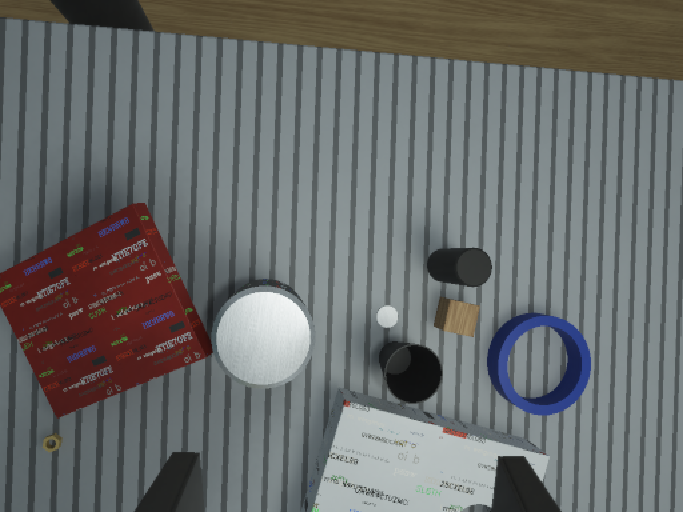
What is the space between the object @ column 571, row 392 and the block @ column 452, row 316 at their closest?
about 3.2 cm
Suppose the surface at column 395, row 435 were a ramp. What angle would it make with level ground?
about 0°
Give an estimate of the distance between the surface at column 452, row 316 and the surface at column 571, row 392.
about 14.3 cm
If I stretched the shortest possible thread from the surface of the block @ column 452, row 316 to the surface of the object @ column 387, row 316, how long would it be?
about 3.6 cm
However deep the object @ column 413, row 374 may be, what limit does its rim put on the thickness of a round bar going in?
about 4.8 cm
